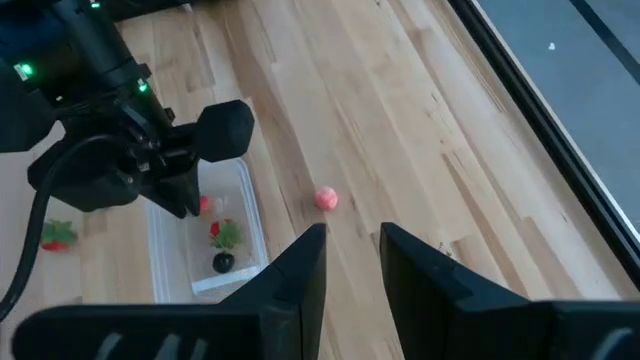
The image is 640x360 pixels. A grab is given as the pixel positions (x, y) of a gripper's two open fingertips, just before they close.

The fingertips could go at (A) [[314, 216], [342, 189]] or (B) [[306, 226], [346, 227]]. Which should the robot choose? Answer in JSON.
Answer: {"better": "A", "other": "misses"}

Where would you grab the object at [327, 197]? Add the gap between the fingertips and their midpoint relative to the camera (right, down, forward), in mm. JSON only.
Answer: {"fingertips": [[305, 201], [344, 199]], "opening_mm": 51, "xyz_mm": [-1, 24, 424]}

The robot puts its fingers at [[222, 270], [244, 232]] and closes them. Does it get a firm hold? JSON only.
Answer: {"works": false, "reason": "finger_hits_object"}

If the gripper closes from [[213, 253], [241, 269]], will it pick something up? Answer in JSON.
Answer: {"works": true}

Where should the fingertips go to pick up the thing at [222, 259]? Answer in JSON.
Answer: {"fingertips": [[217, 282], [248, 221]]}

